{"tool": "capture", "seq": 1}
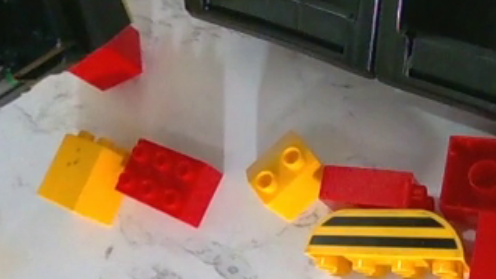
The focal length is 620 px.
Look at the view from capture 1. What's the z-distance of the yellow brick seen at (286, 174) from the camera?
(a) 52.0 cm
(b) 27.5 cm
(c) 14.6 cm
(b)
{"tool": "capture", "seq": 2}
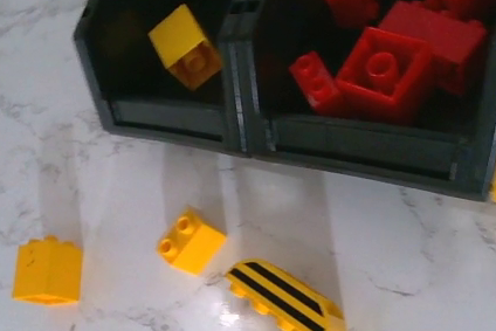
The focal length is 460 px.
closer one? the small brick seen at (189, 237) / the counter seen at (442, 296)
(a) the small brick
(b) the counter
(b)
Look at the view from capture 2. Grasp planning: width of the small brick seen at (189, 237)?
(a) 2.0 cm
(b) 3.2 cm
(b)
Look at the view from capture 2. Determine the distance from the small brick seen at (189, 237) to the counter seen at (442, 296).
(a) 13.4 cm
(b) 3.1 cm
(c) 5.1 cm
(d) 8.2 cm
(a)
